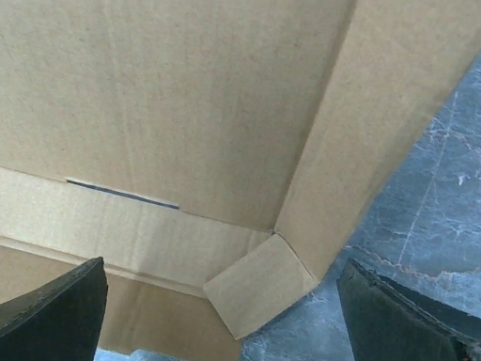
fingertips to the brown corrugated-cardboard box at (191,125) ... 2 in
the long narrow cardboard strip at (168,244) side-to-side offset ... 1 in to the left
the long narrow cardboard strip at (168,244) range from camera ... 7 in
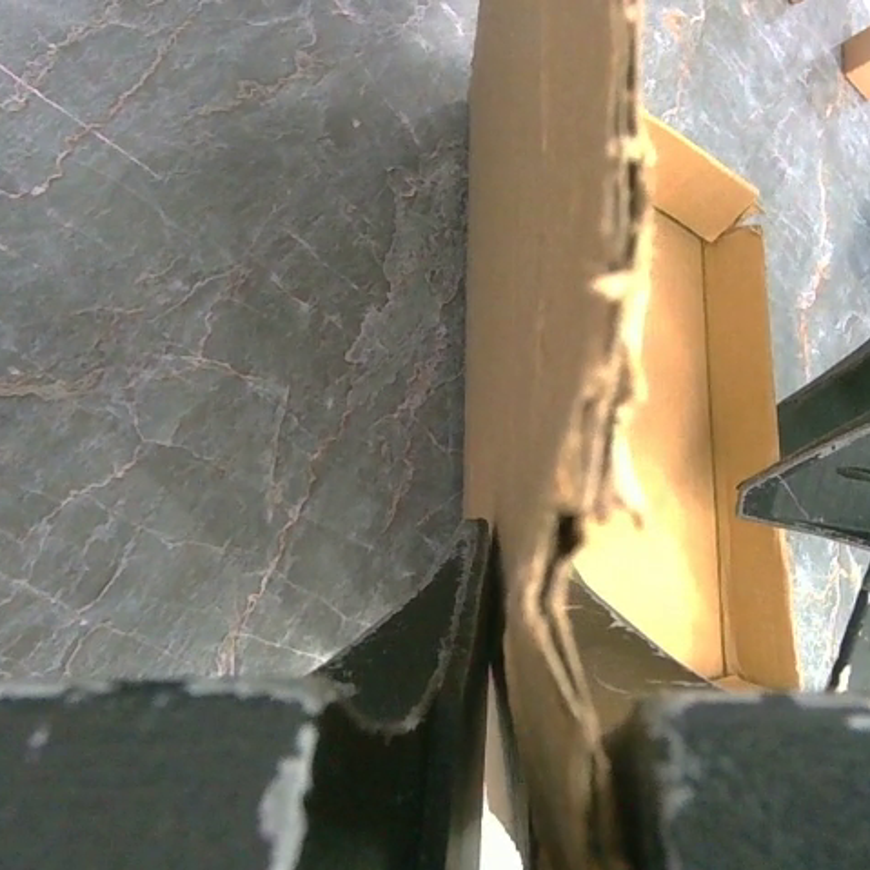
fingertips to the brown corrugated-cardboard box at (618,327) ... 3 in
